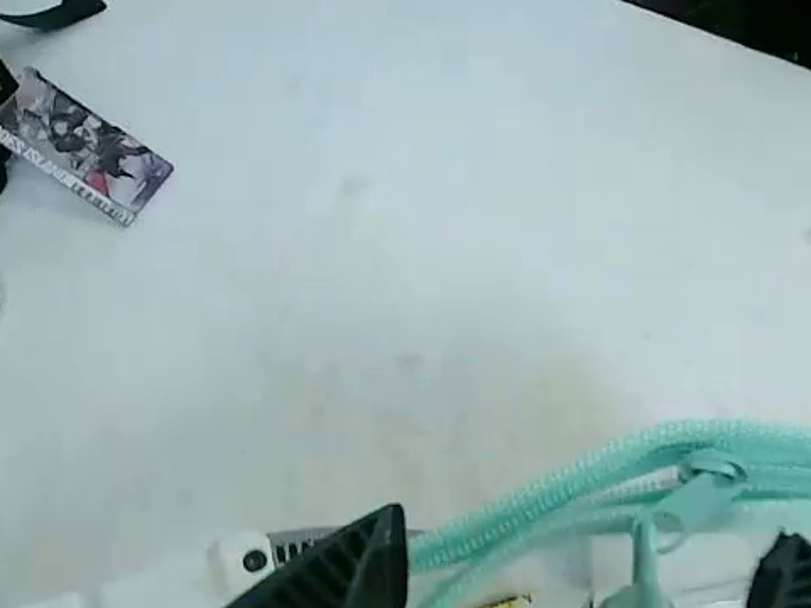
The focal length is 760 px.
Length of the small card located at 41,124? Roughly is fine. 10 cm.
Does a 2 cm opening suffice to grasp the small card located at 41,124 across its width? No.
